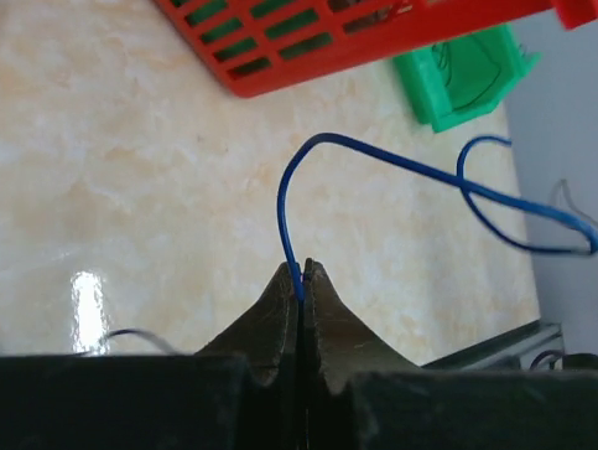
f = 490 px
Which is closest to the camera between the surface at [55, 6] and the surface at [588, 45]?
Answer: The surface at [55, 6].
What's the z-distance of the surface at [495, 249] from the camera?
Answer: 663 mm.
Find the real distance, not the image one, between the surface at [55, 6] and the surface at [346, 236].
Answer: 273 mm.
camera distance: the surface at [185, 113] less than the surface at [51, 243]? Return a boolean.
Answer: False
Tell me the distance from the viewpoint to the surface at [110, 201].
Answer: 273 mm.
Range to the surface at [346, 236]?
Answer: 425 mm.
